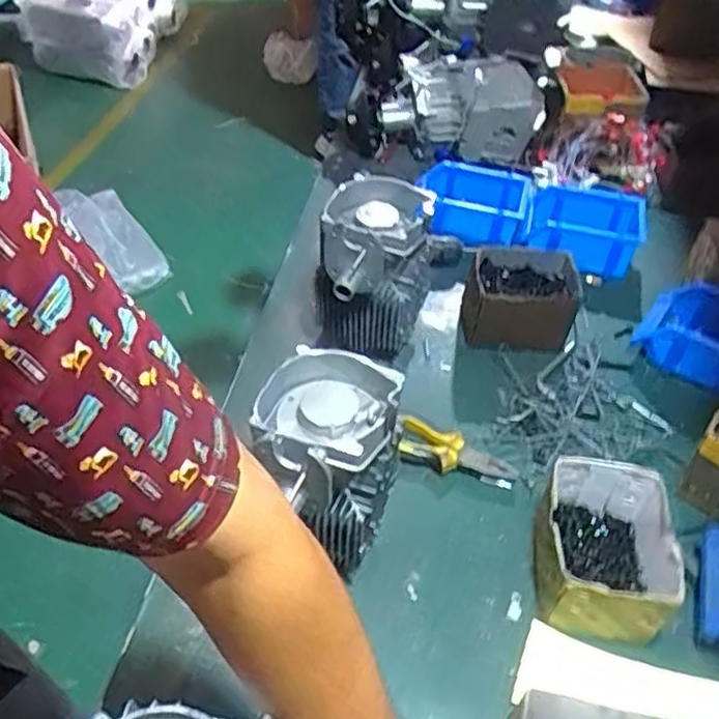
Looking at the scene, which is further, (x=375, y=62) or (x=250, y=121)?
(x=250, y=121)

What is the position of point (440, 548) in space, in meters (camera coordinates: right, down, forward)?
(0.086, 0.201, 0.757)

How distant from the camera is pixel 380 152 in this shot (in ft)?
3.908

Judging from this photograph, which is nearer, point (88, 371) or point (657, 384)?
point (88, 371)

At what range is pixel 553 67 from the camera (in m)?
1.212

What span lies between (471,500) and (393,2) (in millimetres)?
823

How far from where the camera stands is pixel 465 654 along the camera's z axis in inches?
26.94

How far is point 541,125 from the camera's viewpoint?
1.195 meters

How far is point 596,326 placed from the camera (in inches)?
39.45

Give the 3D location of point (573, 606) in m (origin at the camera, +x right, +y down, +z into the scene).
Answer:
(0.195, 0.226, 0.651)

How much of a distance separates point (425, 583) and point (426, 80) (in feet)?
2.632

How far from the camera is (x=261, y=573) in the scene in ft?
1.196

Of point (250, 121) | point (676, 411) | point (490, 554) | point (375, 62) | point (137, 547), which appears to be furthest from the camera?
point (250, 121)

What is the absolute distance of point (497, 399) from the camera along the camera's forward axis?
893mm

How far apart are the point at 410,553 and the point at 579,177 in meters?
0.752

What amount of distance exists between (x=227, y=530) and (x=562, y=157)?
1.036m

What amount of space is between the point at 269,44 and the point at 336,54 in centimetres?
89.7

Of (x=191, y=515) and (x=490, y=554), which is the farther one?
(x=490, y=554)

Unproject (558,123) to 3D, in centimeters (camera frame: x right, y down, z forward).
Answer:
(34.8, -41.2, 124.4)

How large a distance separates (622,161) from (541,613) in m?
0.821

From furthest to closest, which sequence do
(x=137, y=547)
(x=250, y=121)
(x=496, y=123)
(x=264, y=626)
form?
(x=250, y=121), (x=496, y=123), (x=264, y=626), (x=137, y=547)

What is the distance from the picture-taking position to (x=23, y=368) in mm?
249

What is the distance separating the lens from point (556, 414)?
0.875 metres
